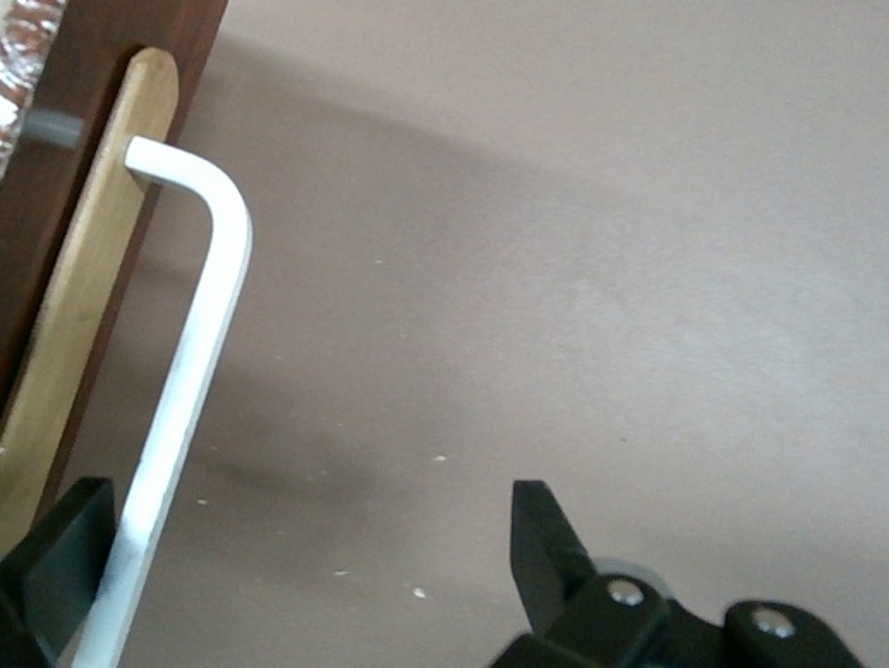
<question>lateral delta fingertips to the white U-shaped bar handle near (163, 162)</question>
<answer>Left: 32 mm</answer>
